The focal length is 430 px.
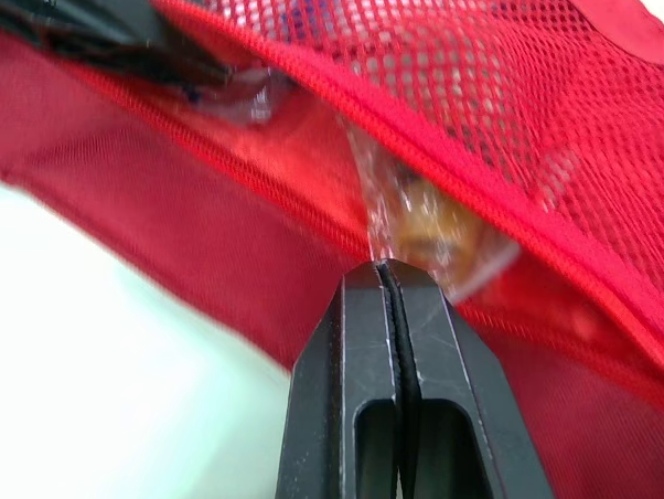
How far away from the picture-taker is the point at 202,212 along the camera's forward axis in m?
0.110

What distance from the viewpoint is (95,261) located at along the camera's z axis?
0.332 ft

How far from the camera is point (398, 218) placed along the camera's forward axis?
0.340 feet

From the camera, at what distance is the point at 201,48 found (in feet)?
0.355

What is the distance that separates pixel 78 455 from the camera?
0.274 ft

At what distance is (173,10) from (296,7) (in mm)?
34

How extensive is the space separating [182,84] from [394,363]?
0.094 meters

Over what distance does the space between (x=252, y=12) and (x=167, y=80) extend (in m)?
0.031

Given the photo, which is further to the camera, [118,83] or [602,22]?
[602,22]

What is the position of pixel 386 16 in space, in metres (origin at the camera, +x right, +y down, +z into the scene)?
(0.015, -0.065, 0.118)

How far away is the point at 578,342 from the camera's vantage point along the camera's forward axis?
0.090 metres

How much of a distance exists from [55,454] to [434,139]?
4.07 inches

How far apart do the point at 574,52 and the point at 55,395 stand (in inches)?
7.35

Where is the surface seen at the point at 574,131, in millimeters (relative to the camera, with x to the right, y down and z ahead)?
(73, -35, 128)

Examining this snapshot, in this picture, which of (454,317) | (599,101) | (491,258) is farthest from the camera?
(599,101)

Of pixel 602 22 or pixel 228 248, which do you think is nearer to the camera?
pixel 228 248

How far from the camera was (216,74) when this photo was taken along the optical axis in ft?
0.359

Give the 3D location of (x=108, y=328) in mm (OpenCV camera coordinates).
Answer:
(-50, 18, 95)

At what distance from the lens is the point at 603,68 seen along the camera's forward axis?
5.94 inches

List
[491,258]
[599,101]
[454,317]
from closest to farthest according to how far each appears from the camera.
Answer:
[454,317]
[491,258]
[599,101]

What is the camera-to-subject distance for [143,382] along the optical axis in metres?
0.091

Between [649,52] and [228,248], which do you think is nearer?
[228,248]
